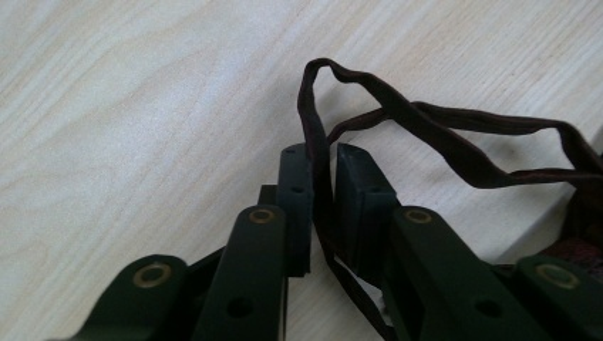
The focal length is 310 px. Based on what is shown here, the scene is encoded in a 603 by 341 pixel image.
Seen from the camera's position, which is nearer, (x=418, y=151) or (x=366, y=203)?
(x=366, y=203)

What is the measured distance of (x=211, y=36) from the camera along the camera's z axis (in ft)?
0.38

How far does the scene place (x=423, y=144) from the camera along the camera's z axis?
11.5 cm

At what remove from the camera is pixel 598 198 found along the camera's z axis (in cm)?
10.9

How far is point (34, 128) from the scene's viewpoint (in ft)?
0.38

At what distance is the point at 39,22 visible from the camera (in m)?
0.11

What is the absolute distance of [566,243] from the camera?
0.362 ft

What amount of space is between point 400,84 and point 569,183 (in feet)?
0.24

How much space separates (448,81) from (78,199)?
0.14 metres

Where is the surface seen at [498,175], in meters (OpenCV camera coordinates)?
(0.059, 0.001, 0.092)

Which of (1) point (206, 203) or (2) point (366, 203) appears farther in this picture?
(1) point (206, 203)

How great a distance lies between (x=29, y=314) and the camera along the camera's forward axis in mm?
114

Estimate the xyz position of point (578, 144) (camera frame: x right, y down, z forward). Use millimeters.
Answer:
(98, -9, 108)

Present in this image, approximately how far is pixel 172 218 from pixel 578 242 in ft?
0.47

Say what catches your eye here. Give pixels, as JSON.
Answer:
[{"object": "strap", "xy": [323, 171]}]

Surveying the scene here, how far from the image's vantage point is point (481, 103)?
11.5 cm

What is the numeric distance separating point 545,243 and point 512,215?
0.65 inches
